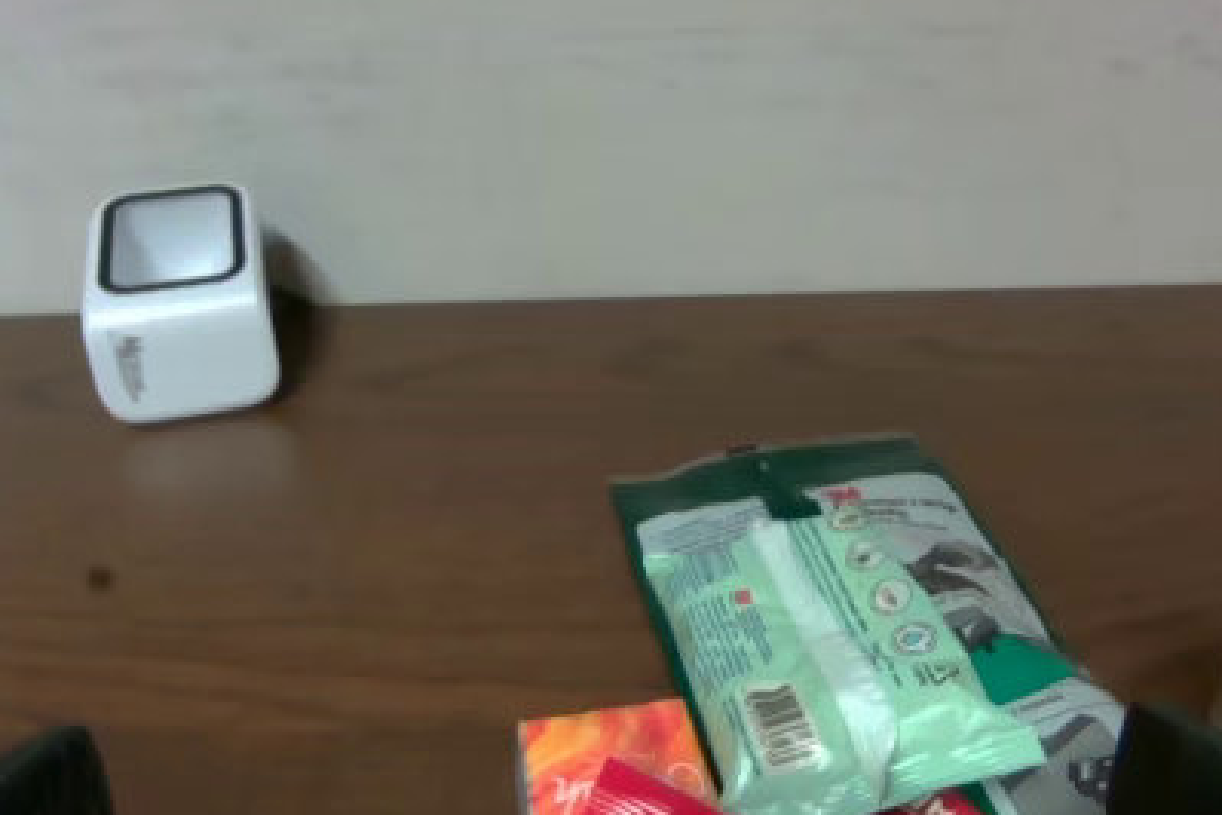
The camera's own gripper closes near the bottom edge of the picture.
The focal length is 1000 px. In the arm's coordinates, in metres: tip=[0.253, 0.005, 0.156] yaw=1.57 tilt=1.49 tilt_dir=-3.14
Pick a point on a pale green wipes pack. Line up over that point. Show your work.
Pale green wipes pack: at (800, 644)
Going straight down, the gripper lands: below the image
Error right in the image ~ 0.053 m
Error up in the image ~ 0.158 m
Image right, in the arm's axes = (cos(yaw), sin(yaw)) = (cos(1.57), sin(1.57)) = (0.001, 1.000)
Image up, in the arm's axes = (-sin(yaw), cos(yaw)) = (-1.000, 0.001)
Move = error right * image right + error up * image up = 0.053 * (0.001, 1.000) + 0.158 * (-1.000, 0.001) = (-0.158, 0.053) m
Goal = tip + move = (0.253, 0.005) + (-0.158, 0.053) = (0.095, 0.058) m
Length of the move = sqrt((-0.158)**2 + 0.053**2) = 0.167 m
Lined up to begin with (within 0.02 m)? 0.167 >= 0.02, so no
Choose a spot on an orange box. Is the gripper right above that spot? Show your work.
Orange box: at (549, 770)
Going straight down, the gripper lands: below the image
Error right in the image ~ -0.020 m
Error up in the image ~ 0.125 m
Image right, in the arm's axes = (cos(yaw), sin(yaw)) = (cos(1.57), sin(1.57)) = (0.001, 1.000)
Image up, in the arm's axes = (-sin(yaw), cos(yaw)) = (-1.000, 0.001)
Move = error right * image right + error up * image up = -0.020 * (0.001, 1.000) + 0.125 * (-1.000, 0.001) = (-0.125, -0.020) m
Goal = tip + move = (0.253, 0.005) + (-0.125, -0.020) = (0.128, -0.015) m
Length of the move = sqrt((-0.125)**2 + (-0.020)**2) = 0.127 m
Lined up (within 0.02 m)? 0.127 >= 0.02, so no
